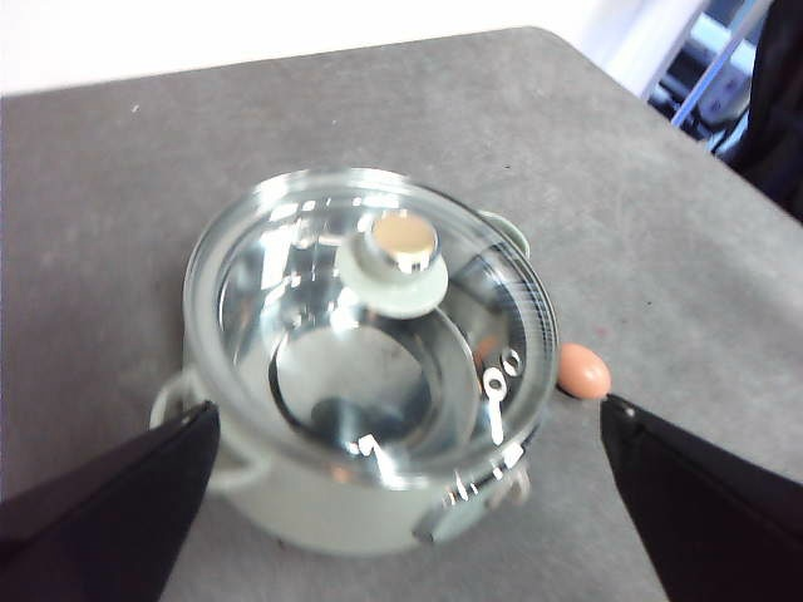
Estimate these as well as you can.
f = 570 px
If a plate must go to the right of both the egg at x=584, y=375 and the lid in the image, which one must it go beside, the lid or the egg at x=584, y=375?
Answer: the egg
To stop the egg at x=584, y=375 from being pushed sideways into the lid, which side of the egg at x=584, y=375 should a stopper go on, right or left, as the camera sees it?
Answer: left
